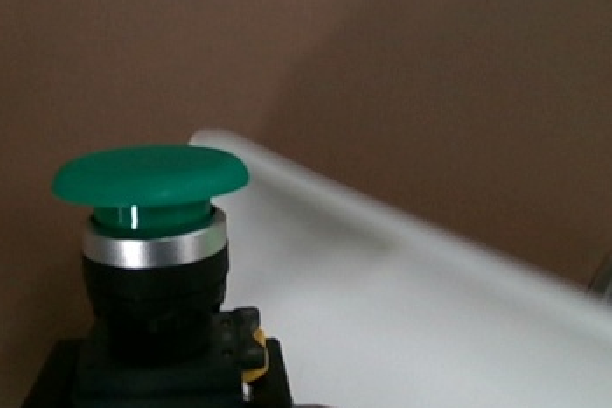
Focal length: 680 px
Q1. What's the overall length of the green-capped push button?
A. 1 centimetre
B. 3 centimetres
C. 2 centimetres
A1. B.

